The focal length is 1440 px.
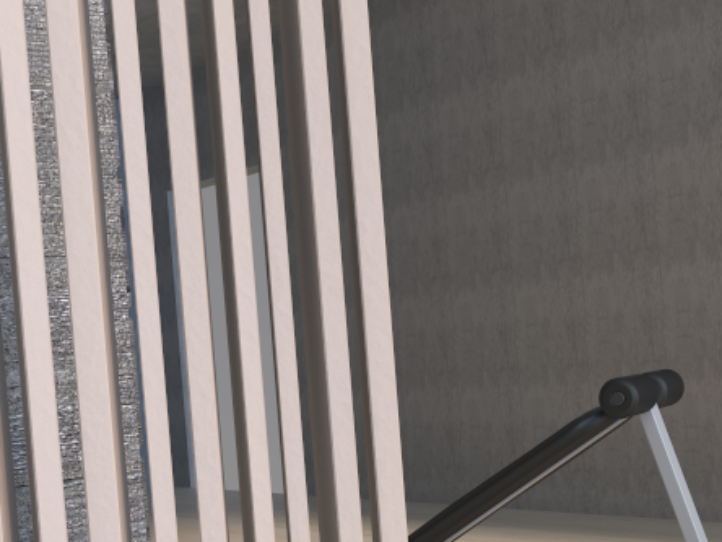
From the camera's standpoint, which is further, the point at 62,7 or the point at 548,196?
the point at 548,196

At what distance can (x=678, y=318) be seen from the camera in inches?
245

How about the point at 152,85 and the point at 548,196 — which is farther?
the point at 152,85

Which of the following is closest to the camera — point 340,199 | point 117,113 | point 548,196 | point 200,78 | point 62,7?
point 62,7

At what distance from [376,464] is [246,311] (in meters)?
0.12

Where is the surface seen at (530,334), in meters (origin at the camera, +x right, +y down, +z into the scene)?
(0.83, 0.31, 7.02)

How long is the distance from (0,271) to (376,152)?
515 millimetres

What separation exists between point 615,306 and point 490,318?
899 mm

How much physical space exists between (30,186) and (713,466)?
5.66 metres

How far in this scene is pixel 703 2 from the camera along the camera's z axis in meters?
6.07

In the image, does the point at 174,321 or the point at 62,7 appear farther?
the point at 174,321

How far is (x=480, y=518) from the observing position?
3125 millimetres

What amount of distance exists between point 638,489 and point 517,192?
1585 millimetres

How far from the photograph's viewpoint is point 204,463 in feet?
2.51

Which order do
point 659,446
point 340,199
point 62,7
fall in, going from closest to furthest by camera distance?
1. point 62,7
2. point 659,446
3. point 340,199

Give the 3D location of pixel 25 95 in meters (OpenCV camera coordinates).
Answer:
(-0.16, -0.08, 0.72)

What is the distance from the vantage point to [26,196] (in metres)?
0.72

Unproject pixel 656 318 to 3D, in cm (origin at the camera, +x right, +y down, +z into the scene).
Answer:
(130, 21, 632)

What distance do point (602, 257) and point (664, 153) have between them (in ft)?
1.94

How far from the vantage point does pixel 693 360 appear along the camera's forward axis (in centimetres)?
614

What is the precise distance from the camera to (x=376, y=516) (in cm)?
84

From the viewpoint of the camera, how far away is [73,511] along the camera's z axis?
1.26 meters

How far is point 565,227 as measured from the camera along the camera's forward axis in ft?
22.3
